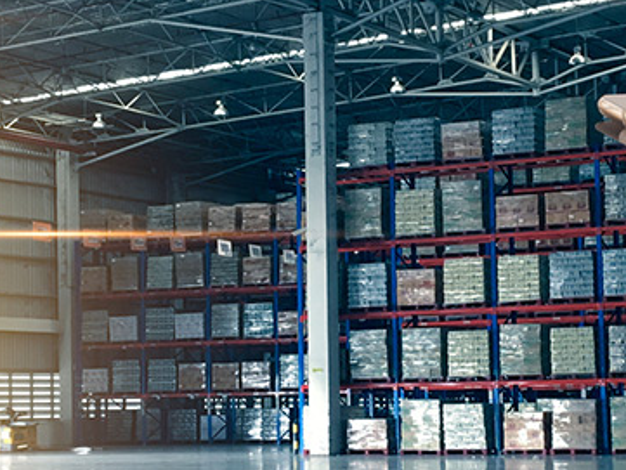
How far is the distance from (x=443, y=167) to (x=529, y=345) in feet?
11.3

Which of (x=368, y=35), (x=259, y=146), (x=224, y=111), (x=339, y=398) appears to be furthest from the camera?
(x=259, y=146)

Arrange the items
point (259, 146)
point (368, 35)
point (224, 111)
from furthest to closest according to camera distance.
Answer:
point (259, 146) → point (224, 111) → point (368, 35)

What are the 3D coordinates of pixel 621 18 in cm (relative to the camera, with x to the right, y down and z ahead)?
(606, -429, 2509)

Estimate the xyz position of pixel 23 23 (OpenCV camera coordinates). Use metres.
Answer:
(-5.44, -4.01, 25.98)

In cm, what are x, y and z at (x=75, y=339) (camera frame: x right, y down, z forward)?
(-571, 256, 3248)

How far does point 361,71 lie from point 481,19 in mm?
5640

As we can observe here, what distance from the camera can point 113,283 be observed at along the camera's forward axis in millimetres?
31080

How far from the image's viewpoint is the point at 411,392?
24906 mm

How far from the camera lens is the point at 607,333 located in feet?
64.6

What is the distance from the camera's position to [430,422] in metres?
20.9

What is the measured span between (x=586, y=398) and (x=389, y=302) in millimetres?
3754

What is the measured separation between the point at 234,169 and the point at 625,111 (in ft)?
118

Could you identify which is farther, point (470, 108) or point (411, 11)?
point (470, 108)

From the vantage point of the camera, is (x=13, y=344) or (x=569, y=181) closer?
(x=569, y=181)

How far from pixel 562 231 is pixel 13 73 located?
1414 cm

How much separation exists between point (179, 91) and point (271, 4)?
21.5 feet

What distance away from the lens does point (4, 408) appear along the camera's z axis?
3153 centimetres

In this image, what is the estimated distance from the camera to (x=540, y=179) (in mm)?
21635

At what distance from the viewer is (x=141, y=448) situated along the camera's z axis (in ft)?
95.3

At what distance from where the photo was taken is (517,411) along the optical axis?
20.3 metres

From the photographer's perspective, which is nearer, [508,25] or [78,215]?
[508,25]

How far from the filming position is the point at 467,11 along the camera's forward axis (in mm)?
23549
